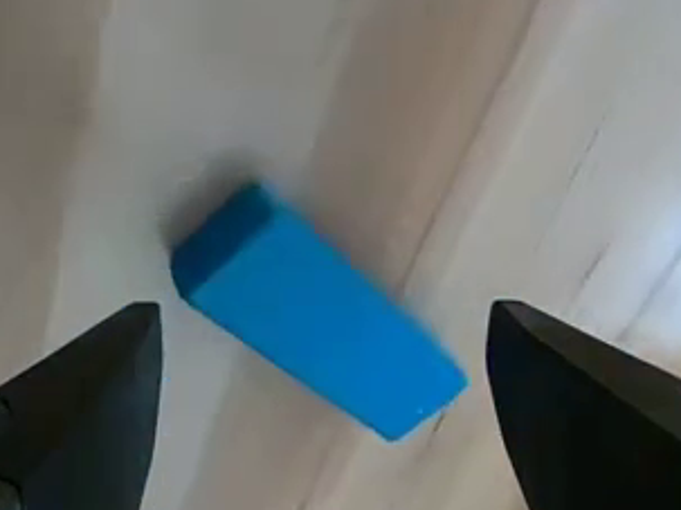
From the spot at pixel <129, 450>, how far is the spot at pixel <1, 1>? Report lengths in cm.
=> 7 cm
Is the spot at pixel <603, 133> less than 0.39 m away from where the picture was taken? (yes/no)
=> yes
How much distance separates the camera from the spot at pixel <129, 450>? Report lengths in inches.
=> 3 in
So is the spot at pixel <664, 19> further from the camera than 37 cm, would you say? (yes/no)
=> no
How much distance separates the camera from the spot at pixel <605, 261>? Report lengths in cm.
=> 19 cm
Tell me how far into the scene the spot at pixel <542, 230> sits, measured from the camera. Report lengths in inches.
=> 7 in
